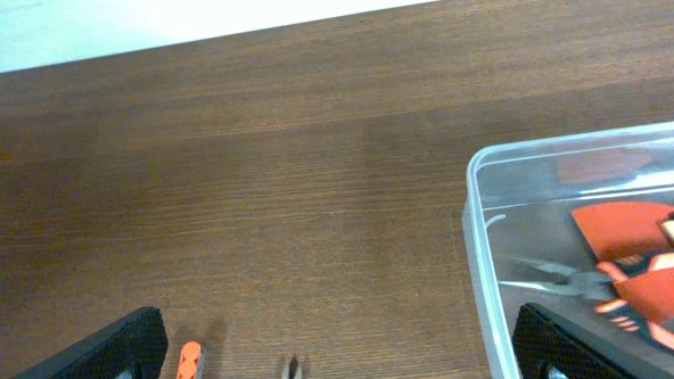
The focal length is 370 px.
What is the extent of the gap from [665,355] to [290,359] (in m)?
0.282

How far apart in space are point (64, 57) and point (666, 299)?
0.692 m

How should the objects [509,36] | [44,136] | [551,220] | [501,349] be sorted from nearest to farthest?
[501,349]
[551,220]
[509,36]
[44,136]

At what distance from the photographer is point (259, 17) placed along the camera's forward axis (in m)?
0.444

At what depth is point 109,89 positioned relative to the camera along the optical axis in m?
0.460

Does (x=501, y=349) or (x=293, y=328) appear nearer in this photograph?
(x=501, y=349)

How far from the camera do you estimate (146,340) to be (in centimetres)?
8.7

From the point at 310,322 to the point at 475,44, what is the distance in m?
0.332

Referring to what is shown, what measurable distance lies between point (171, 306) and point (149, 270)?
1.76 inches

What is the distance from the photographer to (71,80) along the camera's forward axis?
479mm

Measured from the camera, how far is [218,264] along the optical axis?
13.67 inches

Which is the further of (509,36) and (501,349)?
(509,36)

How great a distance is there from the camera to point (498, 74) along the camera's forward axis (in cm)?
37.9

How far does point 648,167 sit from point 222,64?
0.431m

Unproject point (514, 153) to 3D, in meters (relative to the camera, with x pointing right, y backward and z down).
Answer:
(0.114, -0.236, -0.023)

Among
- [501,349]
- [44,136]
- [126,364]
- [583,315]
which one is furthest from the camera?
[44,136]

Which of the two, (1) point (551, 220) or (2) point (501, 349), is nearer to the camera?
(2) point (501, 349)

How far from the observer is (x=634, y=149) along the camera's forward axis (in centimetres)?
23.9

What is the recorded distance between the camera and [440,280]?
30.9 cm

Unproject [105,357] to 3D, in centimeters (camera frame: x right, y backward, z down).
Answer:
(-4.5, -7.2, 3.3)

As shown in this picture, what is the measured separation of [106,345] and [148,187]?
1.173 ft

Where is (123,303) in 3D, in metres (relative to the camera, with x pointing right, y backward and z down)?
(-0.201, -0.347, 0.107)

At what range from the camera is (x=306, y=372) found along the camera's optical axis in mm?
298
